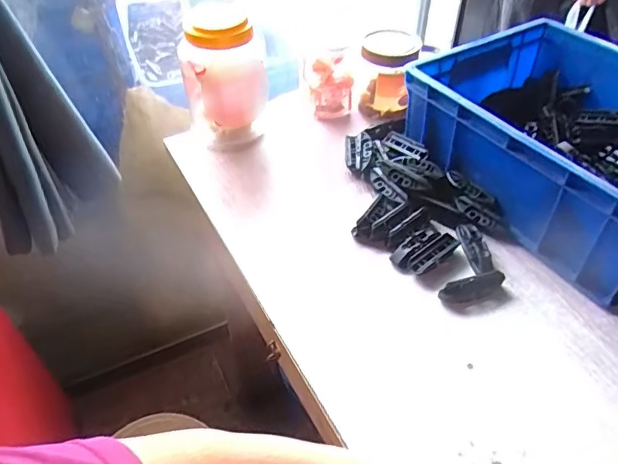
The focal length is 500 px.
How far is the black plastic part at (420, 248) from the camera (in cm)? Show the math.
Endpoints: (398, 268), (448, 233)
Physical size ≈ 6.8 cm
Size in the image = √((448 − 398)² + (268 − 233)²) = 61 px
Depth = focal length × physical size ÷ size in the image = 500 × 6.8 ÷ 61 = 55.7 cm
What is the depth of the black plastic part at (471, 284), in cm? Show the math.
Endpoints: (438, 297), (505, 278)
Physical size ≈ 7.1 cm
Size in the image = √((505 − 438)² + (297 − 278)²) = 70 px
Depth = focal length × physical size ÷ size in the image = 500 × 7.1 ÷ 70 = 50.7 cm
